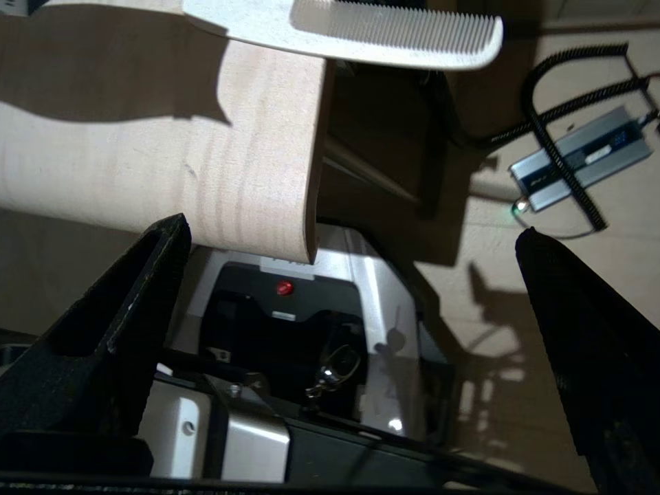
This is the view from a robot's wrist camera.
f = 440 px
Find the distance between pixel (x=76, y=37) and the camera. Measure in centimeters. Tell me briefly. The depth of pixel (x=76, y=37) is 26.6 cm.
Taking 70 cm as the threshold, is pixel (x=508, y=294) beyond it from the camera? yep
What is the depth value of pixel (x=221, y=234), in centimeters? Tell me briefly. The z-distance from the camera to pixel (x=221, y=234) is 25.6 cm.
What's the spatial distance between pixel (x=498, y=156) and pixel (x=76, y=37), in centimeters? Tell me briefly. Pixel (x=498, y=156) and pixel (x=76, y=37) are 81.8 cm apart.
